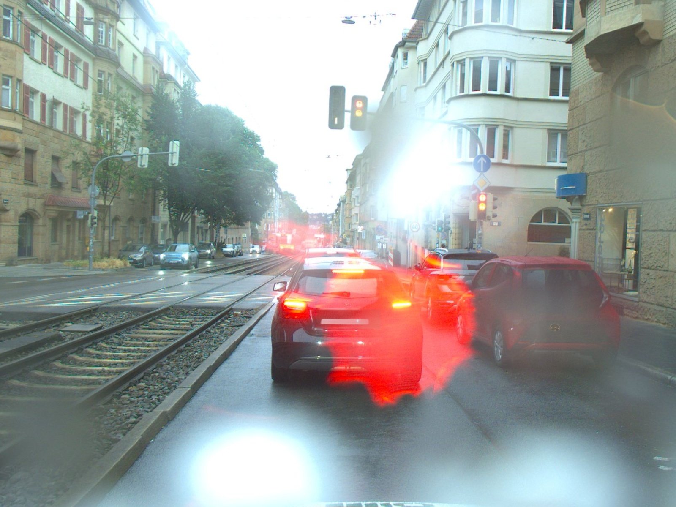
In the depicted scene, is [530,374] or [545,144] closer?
[530,374]

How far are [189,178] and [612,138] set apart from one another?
1668 inches

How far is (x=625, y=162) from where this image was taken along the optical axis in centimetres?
1576

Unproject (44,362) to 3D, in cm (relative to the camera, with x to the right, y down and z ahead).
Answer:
(-388, 137, 906)

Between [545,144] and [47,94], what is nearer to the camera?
[545,144]

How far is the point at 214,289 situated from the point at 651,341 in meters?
15.1

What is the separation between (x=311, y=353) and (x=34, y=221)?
1421 inches

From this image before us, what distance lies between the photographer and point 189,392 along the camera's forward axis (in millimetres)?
7162

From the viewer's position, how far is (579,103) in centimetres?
1880

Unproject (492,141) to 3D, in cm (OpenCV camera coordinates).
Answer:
(888, -612, 3904)

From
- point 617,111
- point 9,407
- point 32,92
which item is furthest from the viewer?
point 32,92

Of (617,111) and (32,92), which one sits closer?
(617,111)

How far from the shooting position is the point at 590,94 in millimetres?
18002

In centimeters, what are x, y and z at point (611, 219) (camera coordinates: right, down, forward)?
(691, -81, 1719)

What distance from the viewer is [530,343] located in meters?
8.99

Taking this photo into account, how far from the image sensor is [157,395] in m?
7.06

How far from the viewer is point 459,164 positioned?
34490 mm

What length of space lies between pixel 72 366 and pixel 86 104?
40.5 metres

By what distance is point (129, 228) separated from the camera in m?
58.1

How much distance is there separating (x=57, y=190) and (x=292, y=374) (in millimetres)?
37520

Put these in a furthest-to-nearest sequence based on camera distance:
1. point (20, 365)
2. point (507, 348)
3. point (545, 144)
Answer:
point (545, 144) → point (507, 348) → point (20, 365)

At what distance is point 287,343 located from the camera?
7480 millimetres

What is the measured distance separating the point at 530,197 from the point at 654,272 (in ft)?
67.6
